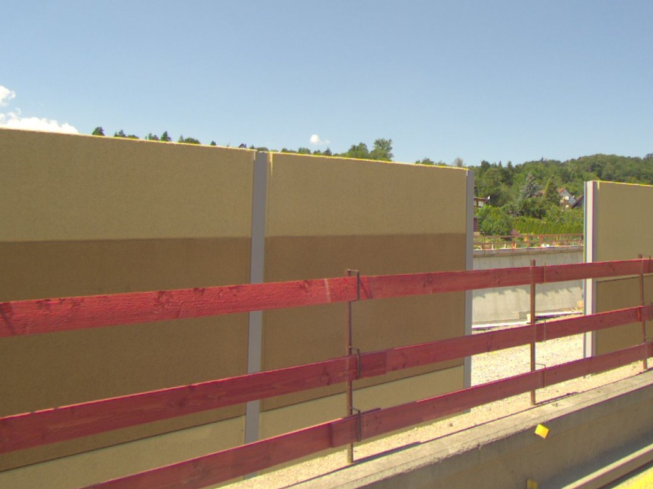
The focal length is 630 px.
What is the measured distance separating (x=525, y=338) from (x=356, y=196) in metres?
26.5

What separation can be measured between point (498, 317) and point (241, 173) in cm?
4117

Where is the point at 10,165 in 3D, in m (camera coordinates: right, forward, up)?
(-3.60, 7.19, 0.87)

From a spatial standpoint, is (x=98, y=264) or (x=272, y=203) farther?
(x=272, y=203)

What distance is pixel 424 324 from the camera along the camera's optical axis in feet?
37.8

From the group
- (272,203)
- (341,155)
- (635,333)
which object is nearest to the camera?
(272,203)

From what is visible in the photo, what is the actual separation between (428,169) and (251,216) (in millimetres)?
3945

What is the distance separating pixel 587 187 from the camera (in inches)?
615

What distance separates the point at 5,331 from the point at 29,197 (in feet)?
4.85

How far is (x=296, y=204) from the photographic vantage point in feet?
31.9

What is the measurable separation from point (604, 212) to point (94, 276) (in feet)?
41.8

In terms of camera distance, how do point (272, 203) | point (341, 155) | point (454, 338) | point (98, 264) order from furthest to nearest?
point (454, 338) → point (341, 155) → point (272, 203) → point (98, 264)

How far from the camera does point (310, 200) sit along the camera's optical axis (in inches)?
389

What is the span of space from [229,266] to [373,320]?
9.63 feet

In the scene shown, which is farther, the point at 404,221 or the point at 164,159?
the point at 404,221

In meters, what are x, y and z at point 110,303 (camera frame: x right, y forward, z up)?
(-2.69, 7.89, -0.70)

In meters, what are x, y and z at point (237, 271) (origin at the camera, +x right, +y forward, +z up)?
(-1.28, 9.07, -0.38)

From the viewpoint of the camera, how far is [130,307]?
26.4 ft

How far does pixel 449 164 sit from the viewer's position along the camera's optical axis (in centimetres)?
1194

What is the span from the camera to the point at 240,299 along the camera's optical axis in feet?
29.8

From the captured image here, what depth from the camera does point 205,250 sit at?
8.74 meters

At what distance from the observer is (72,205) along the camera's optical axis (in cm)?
762

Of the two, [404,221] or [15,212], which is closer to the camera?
[15,212]
